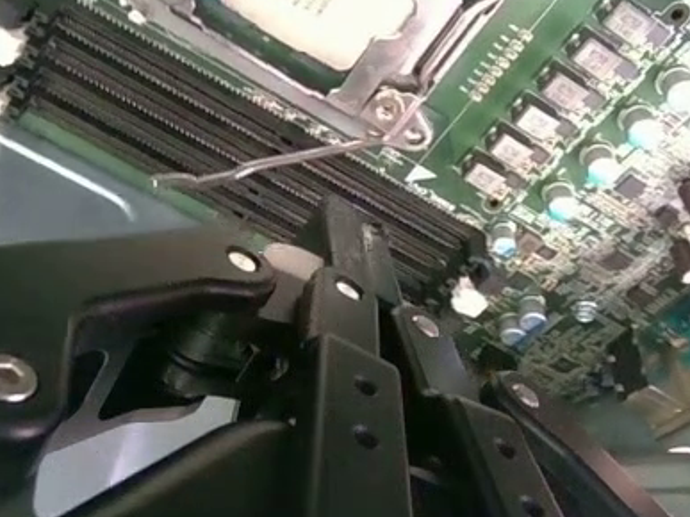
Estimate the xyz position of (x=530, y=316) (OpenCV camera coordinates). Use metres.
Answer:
(0.059, 0.019, 0.231)

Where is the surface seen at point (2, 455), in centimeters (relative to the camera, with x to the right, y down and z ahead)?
(-3.2, 1.9, 6.4)

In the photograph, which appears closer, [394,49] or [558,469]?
[558,469]

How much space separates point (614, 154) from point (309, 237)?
0.320ft

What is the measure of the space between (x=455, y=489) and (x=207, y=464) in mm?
34

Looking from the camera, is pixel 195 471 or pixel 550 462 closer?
pixel 195 471

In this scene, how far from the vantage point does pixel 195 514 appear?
0.227 ft

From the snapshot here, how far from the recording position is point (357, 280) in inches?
4.92

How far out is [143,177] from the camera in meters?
0.217

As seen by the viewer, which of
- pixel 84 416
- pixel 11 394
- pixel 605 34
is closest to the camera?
pixel 11 394

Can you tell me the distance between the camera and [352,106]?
190 millimetres

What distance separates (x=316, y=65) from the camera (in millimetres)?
186

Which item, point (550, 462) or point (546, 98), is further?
point (546, 98)

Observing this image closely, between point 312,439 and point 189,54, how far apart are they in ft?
0.465

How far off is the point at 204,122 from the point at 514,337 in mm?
122

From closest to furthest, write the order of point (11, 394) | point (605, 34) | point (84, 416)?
point (11, 394)
point (84, 416)
point (605, 34)

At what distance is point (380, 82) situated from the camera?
18.7 cm

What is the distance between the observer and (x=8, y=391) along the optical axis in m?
0.066

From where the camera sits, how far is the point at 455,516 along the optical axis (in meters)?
0.088

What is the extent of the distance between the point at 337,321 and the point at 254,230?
12.3cm

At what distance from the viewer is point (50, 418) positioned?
67 mm

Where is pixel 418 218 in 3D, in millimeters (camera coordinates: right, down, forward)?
(22, -12, 216)

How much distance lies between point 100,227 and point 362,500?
0.157 meters
